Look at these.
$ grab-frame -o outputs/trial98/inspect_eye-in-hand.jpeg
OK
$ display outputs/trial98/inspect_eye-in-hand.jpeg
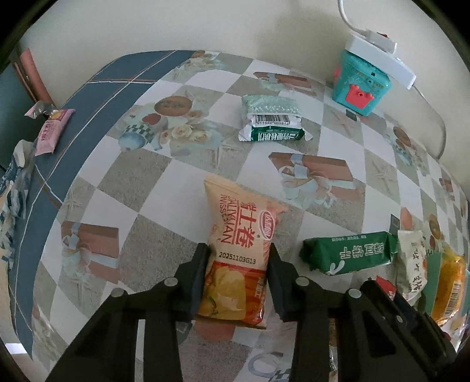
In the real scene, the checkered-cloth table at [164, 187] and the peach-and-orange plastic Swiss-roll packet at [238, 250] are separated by 94 mm, point to point.
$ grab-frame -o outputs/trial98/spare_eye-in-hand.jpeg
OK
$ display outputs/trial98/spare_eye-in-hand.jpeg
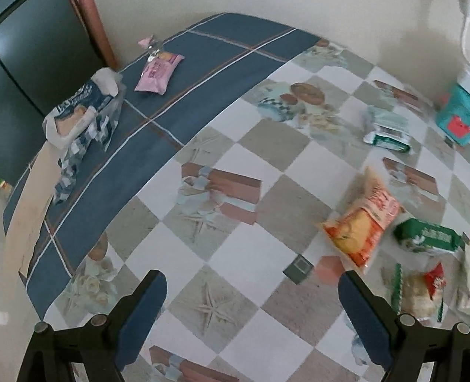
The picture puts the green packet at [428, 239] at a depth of 157 mm.
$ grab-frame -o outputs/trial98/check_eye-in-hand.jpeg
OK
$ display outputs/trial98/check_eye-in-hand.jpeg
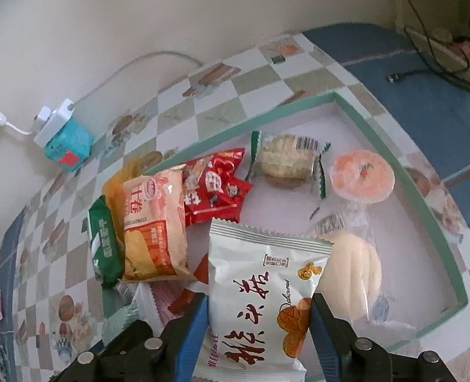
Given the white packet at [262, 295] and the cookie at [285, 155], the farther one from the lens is the cookie.
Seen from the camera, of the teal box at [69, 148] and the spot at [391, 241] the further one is the teal box at [69, 148].
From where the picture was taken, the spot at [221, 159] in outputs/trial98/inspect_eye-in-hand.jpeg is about 167 mm away.
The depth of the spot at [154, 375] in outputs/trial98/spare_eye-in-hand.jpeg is 162 mm.
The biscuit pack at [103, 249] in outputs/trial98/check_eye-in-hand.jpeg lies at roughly 193 mm from the camera.
